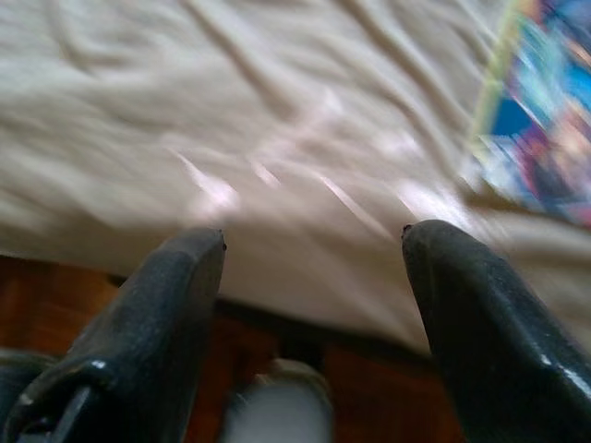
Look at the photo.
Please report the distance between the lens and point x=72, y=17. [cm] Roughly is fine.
26 cm

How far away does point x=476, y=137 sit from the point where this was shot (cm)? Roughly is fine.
21 cm

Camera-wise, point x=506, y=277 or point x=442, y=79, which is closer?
point x=506, y=277

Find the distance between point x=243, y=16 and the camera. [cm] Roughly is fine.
24 cm

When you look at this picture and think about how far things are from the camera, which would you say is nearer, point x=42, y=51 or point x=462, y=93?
point x=462, y=93

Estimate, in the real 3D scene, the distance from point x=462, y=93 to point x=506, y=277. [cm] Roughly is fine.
19 cm

